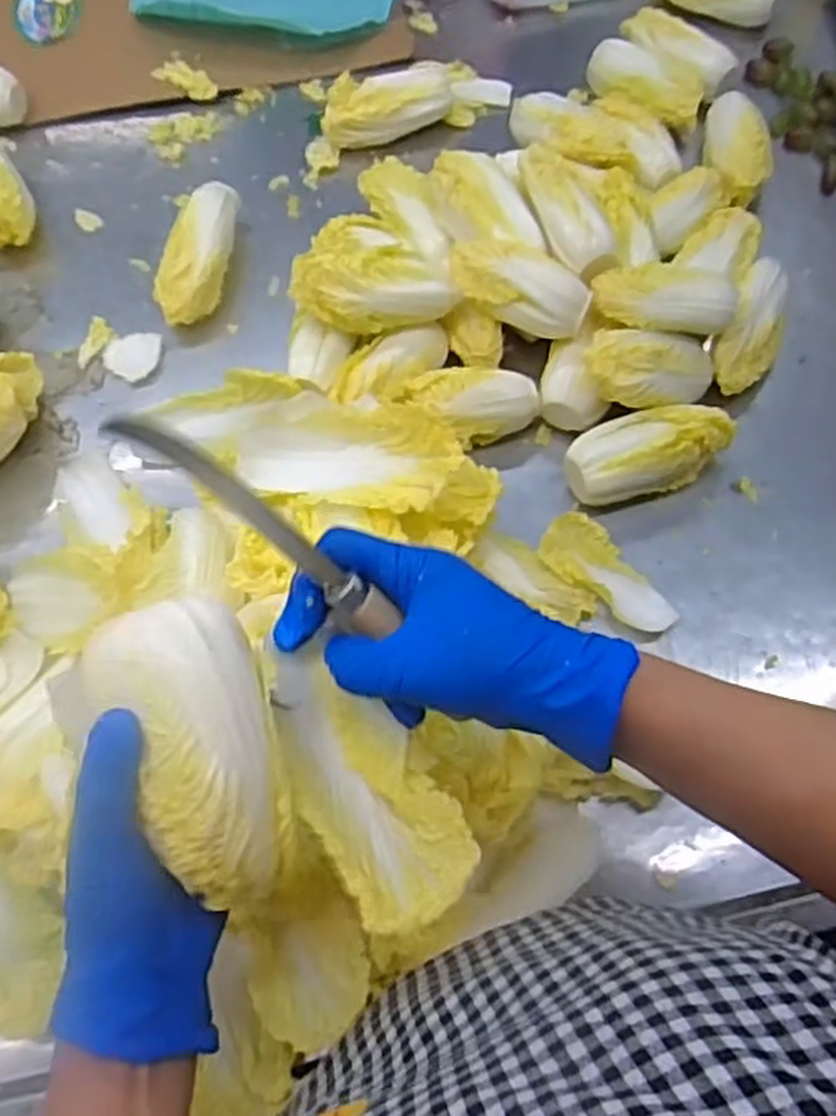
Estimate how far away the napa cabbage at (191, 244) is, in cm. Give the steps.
Edges: (213, 181), (178, 326)
Actual size ≈ 12.5 cm
Size in the image = sqrt((213 - 178)^2 + (326 - 181)^2) = 149 px
Focal length ≈ 860 px
Depth = focal length * actual size / size in the image = 860 * 12.5 / 149 = 72.1 cm
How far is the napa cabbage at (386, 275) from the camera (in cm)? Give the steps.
Edges: (290, 290), (458, 290)
Actual size ≈ 12.5 cm
Size in the image = 458 - 290 = 168 px
Depth = focal length * actual size / size in the image = 860 * 12.5 / 168 = 64.0 cm
